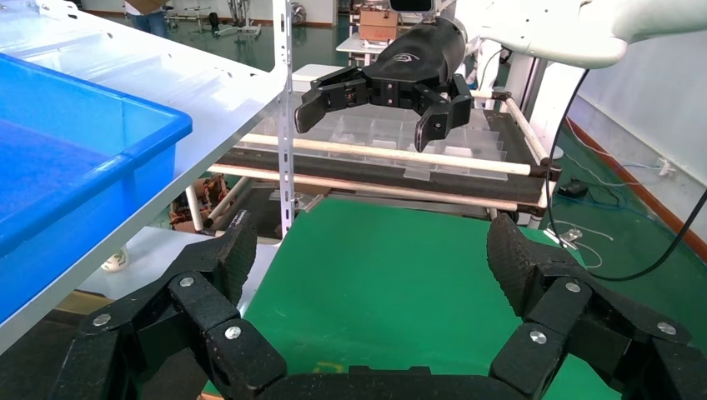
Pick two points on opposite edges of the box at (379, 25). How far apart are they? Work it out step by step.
Real size ≈ 32.3 cm
Opposite edges: (360, 25), (397, 26)
Size in the image = sqrt((397 - 360)^2 + (26 - 25)^2) = 37 px
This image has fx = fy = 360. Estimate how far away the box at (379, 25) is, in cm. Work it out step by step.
Distance from the camera = focal length * real size / size in the image = 360 * 32.3 / 37 = 314.3 cm
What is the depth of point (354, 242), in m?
0.699
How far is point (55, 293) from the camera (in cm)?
23.7
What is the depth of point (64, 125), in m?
0.365
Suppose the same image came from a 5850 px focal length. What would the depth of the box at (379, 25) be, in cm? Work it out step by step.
Distance from the camera = focal length * real size / size in the image = 5850 * 32.3 / 37 = 5106.9 cm
